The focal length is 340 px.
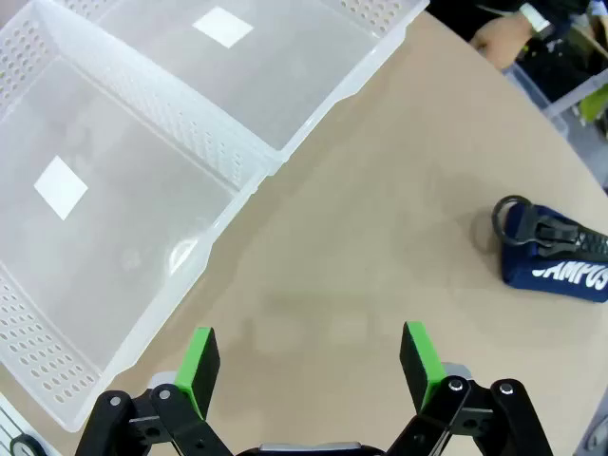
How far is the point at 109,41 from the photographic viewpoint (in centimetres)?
19.0

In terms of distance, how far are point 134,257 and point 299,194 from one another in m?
0.140

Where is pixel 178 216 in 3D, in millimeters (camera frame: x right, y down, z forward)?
(-97, -14, 253)

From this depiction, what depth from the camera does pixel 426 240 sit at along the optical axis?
11.17 inches

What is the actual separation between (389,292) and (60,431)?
315mm

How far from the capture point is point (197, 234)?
25.3cm

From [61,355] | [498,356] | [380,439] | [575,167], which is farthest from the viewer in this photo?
[575,167]

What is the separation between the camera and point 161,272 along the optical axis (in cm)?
24.5

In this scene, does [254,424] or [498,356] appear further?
[498,356]

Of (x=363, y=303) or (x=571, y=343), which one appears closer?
(x=363, y=303)

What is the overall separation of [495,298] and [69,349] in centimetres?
37.6

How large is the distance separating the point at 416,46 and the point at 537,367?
36.5cm

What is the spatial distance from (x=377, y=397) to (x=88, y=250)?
26.3 cm

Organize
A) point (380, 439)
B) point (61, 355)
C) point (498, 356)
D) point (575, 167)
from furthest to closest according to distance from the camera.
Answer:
point (575, 167), point (498, 356), point (380, 439), point (61, 355)

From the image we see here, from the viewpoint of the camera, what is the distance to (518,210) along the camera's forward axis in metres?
0.281

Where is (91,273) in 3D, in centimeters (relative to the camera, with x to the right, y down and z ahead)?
(-16.9, 3.1, 23.6)

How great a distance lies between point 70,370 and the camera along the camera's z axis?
0.198 metres

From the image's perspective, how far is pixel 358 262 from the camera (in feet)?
0.891

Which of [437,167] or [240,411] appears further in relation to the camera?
[437,167]

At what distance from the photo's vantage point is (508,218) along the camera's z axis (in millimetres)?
298

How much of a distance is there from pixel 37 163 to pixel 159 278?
0.527 ft

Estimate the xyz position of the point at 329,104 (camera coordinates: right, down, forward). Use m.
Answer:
(0.015, -0.082, 0.207)

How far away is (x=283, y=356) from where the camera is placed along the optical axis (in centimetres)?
25.2
